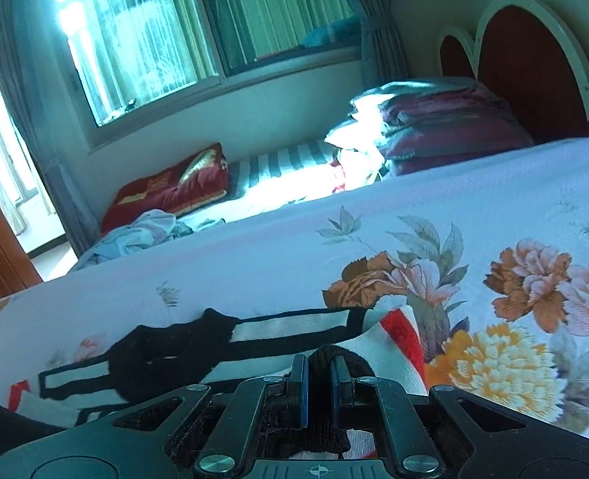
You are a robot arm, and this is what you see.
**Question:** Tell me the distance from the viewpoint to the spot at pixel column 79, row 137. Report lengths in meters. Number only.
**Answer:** 1.722

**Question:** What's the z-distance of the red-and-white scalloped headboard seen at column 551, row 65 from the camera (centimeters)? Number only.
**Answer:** 80.1

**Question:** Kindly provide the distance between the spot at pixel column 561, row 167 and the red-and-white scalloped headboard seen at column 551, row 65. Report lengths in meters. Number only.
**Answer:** 0.774

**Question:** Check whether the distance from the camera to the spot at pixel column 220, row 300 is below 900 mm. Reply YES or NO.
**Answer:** YES.

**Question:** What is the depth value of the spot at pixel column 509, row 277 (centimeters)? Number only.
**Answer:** 28.5

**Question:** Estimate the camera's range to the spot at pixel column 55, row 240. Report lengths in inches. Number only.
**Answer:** 121.1

